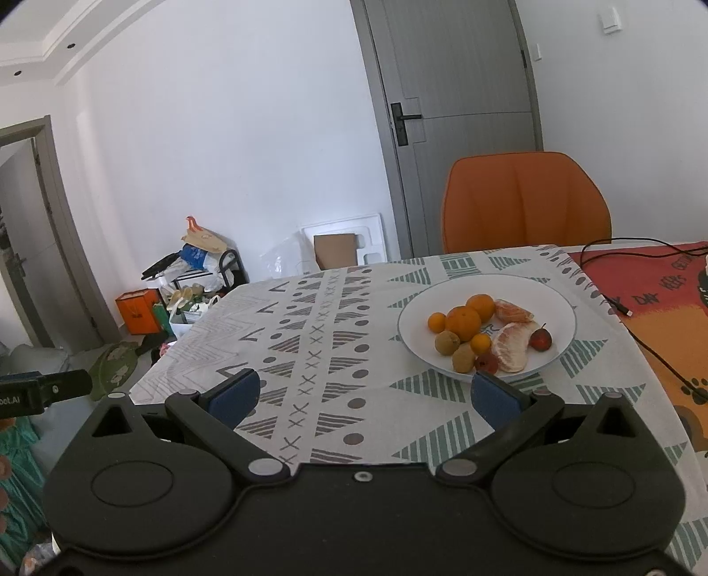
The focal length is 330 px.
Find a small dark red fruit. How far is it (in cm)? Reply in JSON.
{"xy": [539, 340], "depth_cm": 32.4}
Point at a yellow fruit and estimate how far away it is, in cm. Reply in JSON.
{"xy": [480, 343], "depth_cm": 34.1}
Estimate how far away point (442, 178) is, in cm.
167.9
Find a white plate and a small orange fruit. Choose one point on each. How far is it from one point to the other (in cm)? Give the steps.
White plate: pixel (549, 309), depth ≈ 35.8 cm
Small orange fruit: pixel (482, 302), depth ≈ 38.8 cm
Gap across the image ≈ 8.0 cm
Depth gap = 38.8 - 35.8 = 3.0 cm
Straight-line distance = sqrt(gap across the image^2 + depth gap^2) = sqrt(8.0^2 + 3.0^2) = 8.5 cm
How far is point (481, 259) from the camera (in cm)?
57.8
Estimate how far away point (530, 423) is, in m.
0.069
